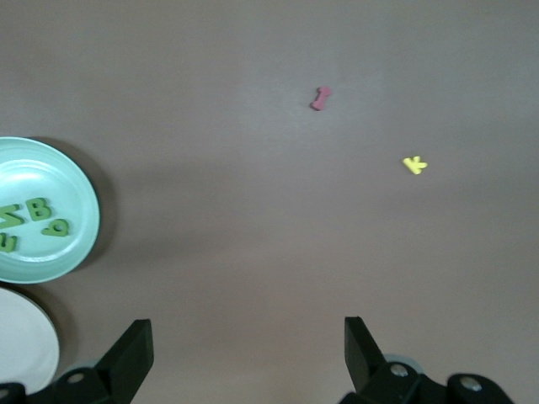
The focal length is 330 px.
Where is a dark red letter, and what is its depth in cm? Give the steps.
Pixel: (320, 98)
Edges: (315, 109), (326, 87)
Apparent span = sqrt((326 - 315)^2 + (109 - 87)^2) = 25 px
Real span ≈ 3.6 cm
Distance = focal length * real span / apparent span = 330 * 3.6 / 25 = 47.5 cm
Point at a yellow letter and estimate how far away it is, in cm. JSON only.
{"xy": [413, 164], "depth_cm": 50.4}
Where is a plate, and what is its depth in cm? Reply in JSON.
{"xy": [51, 168], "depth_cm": 44.2}
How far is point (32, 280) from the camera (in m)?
0.45
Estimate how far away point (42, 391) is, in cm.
10.4
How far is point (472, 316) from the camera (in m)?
0.58
